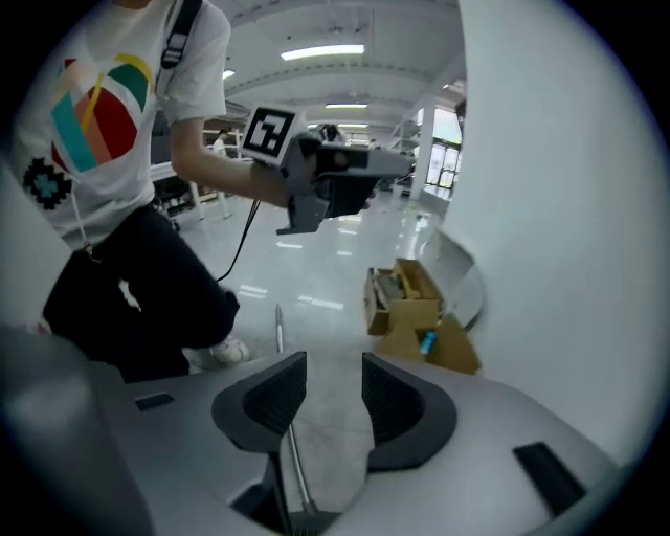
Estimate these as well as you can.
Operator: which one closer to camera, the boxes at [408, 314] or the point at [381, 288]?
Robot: It looks like the boxes at [408, 314] is nearer.
